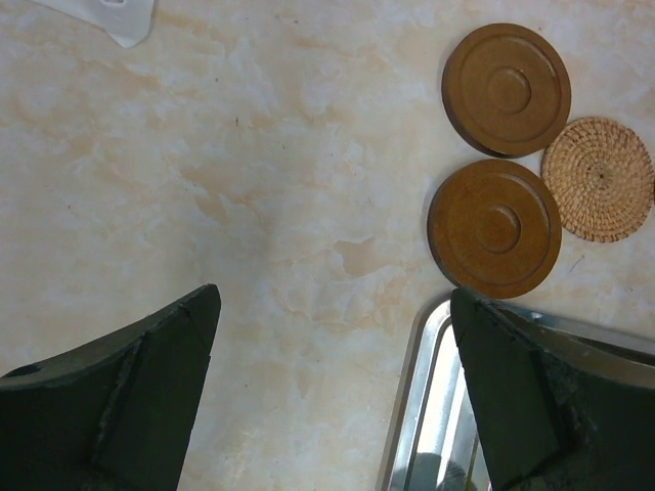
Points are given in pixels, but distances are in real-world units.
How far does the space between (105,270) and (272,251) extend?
11.4 cm

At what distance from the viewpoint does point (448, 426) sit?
30.1 centimetres

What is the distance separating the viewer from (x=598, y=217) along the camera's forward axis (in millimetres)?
331

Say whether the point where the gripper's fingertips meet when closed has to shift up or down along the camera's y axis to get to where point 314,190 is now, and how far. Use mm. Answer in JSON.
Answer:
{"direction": "up", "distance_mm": 60}

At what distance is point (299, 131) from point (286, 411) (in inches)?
8.07

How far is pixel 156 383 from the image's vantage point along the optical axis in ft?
0.324

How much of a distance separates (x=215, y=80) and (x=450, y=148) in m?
0.187

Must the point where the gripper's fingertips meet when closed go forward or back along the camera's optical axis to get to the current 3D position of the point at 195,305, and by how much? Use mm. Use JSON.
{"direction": "back", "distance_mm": 23}

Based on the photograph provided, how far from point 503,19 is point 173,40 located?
0.875 ft

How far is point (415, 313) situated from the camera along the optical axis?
30.4cm

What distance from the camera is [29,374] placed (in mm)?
71

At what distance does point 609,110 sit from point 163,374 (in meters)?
0.403

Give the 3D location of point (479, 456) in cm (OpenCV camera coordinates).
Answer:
(11.3, 16.2, 30.5)

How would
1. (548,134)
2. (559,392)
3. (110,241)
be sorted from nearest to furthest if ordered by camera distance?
1. (559,392)
2. (110,241)
3. (548,134)

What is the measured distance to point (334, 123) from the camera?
30.4 centimetres

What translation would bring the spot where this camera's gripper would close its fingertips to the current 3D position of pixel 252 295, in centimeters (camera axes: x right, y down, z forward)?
(-5.8, 1.6, 13.7)

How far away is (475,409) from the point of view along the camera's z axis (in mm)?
124

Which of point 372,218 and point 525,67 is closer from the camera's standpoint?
point 372,218

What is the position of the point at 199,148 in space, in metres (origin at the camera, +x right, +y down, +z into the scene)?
(-0.096, -0.070, 0.286)

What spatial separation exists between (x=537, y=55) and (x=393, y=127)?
0.138 m

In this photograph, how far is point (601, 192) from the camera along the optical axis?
333 mm

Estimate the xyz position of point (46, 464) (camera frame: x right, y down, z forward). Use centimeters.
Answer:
(-4.7, 3.6, 6.5)

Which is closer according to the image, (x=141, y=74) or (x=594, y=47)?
(x=141, y=74)

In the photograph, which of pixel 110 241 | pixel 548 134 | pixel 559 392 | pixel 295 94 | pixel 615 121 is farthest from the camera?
pixel 615 121

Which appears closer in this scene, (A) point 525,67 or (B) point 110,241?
(B) point 110,241

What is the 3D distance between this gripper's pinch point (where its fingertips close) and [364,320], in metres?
0.155

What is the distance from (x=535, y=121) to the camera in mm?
323
